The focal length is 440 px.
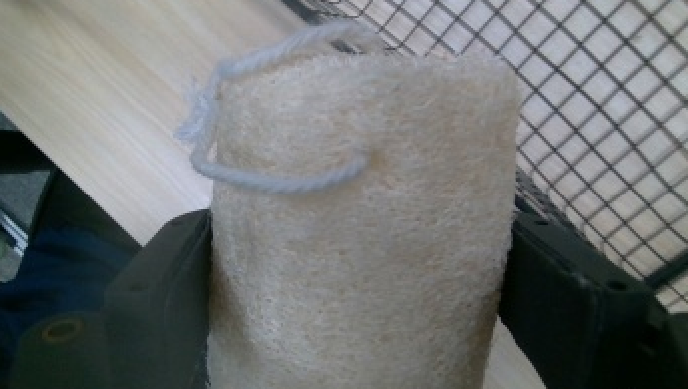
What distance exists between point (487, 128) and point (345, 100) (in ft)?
0.078

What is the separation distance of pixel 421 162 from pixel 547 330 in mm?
39

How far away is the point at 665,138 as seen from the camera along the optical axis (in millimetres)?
209

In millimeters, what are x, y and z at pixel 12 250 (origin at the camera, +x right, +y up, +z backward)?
(-1037, -174, -1275)

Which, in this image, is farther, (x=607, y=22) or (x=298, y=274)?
(x=607, y=22)

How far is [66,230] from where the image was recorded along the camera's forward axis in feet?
1.322

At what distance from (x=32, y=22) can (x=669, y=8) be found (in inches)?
14.39

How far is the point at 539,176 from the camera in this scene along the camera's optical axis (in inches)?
8.93

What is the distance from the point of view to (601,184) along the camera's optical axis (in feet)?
0.721

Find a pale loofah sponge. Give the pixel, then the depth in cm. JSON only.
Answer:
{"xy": [355, 242], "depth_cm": 7.1}

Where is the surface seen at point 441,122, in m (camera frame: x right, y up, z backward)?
(0.015, 0.011, -0.068)

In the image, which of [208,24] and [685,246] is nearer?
[685,246]

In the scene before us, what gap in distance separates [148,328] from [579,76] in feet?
0.715

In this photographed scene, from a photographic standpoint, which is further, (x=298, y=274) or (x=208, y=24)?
(x=208, y=24)

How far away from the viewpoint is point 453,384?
0.083 m

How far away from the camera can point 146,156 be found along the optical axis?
28.5 centimetres

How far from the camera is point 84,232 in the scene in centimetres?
39.5

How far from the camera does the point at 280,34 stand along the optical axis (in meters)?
0.245
